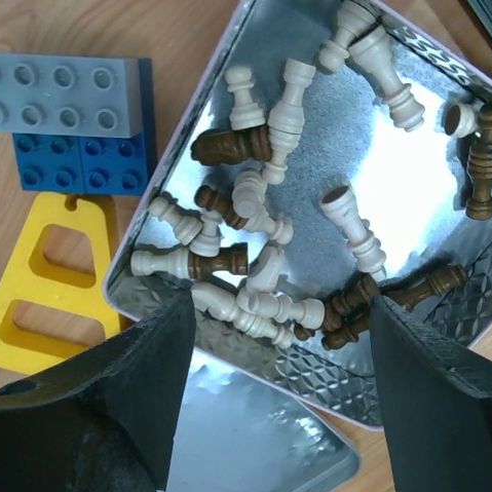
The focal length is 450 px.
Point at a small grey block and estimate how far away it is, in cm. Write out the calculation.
Position in the image: (46, 95)
Opposite edges: (54, 133), (58, 55)
Size in pixels = sqrt((58 - 54)^2 + (133 - 55)^2) = 78 px
Real size ≈ 3.1 cm
Depth = focal length * real size / size in pixels = 450 * 3.1 / 78 = 17.9 cm
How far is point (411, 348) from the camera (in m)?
0.099
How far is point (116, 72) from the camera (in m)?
0.179
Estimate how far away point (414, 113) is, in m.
0.204
